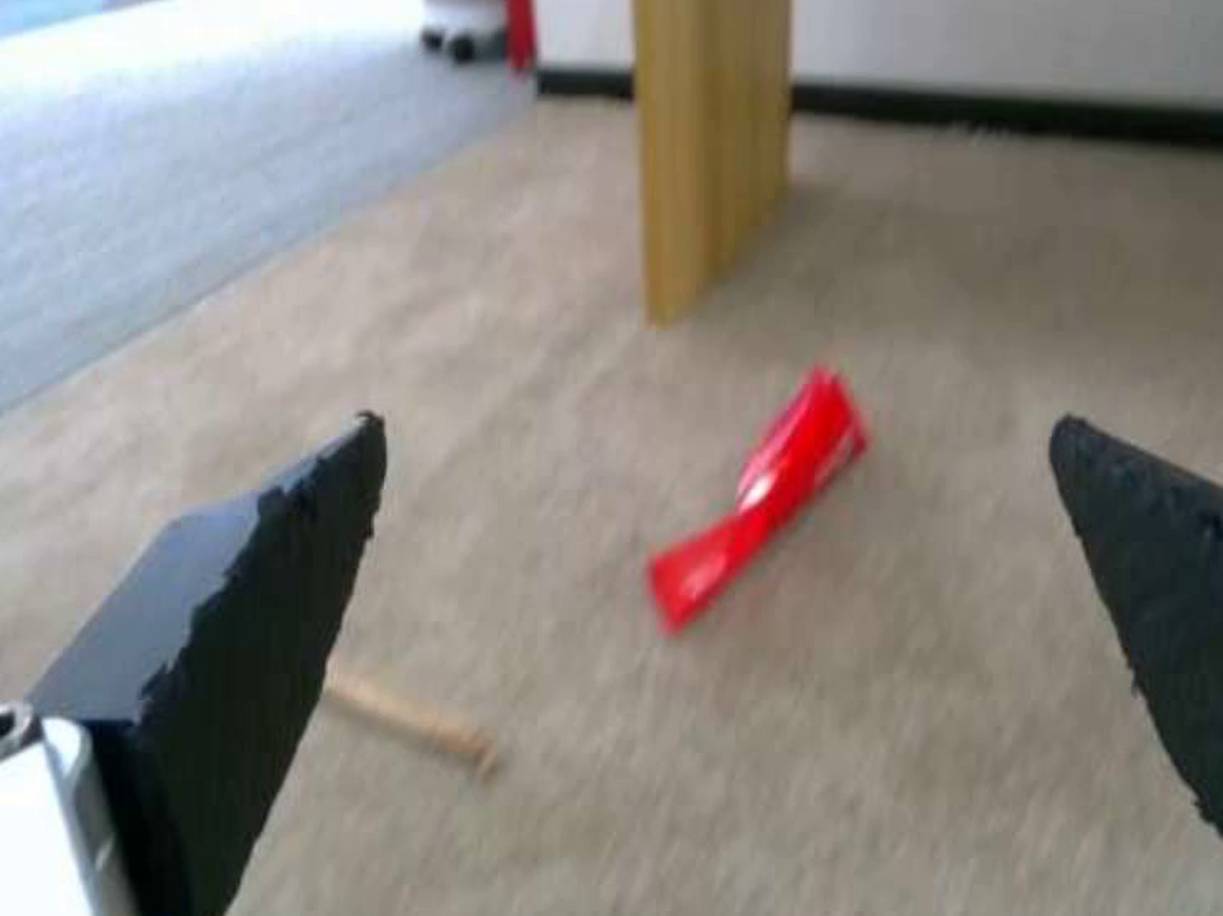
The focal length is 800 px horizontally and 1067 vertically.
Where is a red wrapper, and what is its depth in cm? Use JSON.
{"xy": [813, 439], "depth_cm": 58.8}
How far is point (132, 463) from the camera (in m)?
0.712
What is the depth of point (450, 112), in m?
1.517
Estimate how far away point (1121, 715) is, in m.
0.454
